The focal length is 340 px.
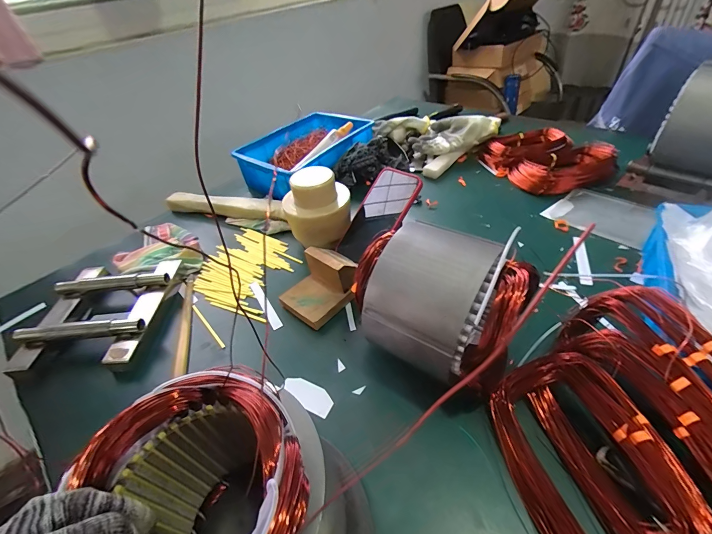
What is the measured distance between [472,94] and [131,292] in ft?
5.24

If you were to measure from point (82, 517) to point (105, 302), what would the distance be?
17.72 inches

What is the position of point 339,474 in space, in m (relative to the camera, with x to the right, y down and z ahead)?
(-0.015, 0.197, 0.322)

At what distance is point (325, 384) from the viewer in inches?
16.05

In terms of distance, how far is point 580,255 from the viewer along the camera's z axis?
1.684 feet

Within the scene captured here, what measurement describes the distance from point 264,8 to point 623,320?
4.193 feet

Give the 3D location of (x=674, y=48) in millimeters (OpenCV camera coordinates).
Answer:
(667, -458, 710)

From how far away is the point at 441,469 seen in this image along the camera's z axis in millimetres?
327

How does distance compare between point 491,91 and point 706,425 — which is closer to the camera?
point 706,425

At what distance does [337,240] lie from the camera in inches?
21.74

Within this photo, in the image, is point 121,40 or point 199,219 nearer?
point 199,219

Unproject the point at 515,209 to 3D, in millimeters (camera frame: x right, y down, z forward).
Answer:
(292, -106, 620)

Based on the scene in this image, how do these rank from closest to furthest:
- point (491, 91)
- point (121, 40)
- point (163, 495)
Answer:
point (163, 495), point (121, 40), point (491, 91)

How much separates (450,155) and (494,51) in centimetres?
105.7

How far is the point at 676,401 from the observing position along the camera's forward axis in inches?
11.05

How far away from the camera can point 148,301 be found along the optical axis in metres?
0.53

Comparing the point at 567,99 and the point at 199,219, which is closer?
the point at 199,219

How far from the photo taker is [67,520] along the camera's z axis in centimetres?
16.6

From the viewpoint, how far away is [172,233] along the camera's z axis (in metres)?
0.64

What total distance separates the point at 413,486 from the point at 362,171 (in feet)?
2.02

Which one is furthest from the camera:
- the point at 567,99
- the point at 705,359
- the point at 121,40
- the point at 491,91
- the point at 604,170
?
the point at 567,99

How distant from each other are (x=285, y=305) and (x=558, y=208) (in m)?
0.51

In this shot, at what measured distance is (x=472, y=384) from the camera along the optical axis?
1.107ft
